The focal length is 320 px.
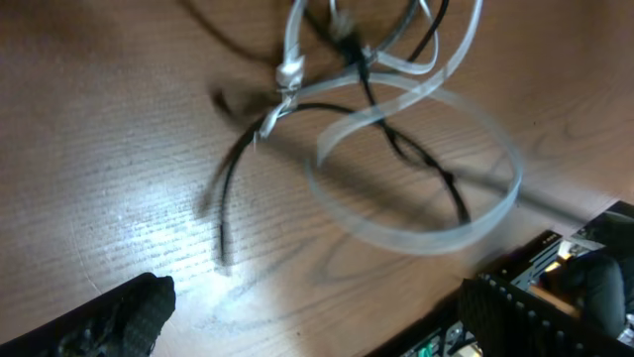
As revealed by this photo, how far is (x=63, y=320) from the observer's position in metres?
0.064

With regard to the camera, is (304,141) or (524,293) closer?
(524,293)

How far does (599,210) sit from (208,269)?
80.9 centimetres

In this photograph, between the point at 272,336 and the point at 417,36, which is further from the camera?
the point at 272,336

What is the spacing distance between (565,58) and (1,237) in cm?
52.7

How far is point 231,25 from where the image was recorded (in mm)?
175

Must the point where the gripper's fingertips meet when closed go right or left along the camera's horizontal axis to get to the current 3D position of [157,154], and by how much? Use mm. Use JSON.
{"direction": "left", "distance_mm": 89}

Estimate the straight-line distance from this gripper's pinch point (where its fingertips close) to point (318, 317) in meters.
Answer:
0.231

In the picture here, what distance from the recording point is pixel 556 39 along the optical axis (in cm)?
35.3

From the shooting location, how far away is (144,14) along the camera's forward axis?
153 millimetres

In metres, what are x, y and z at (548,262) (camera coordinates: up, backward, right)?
(-0.140, -0.537, 0.385)

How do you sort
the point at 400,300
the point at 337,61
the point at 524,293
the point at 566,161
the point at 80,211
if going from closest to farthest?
the point at 524,293
the point at 80,211
the point at 337,61
the point at 400,300
the point at 566,161

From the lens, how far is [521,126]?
0.379 meters

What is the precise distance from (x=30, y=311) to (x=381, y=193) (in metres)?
0.250

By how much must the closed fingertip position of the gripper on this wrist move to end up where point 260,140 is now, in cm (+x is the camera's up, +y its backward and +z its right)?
(5.9, -11.3, -3.7)

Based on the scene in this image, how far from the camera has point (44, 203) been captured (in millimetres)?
159

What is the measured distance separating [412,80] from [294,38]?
0.366 feet

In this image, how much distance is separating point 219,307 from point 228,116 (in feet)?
0.468

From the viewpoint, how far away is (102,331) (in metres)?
0.064

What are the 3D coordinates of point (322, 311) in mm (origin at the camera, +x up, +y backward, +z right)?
(-126, -304, 3)

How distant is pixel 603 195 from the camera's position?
654mm

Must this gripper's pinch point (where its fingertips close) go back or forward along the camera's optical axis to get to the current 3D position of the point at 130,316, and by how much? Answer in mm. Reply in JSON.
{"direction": "back", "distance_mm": 23}

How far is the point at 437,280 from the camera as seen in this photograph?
1.320 feet

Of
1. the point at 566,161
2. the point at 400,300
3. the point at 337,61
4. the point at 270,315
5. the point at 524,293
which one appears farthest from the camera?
the point at 566,161

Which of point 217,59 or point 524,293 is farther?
point 217,59

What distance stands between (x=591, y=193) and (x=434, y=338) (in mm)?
458

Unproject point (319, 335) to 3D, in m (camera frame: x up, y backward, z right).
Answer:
(-0.154, -0.315, 0.000)
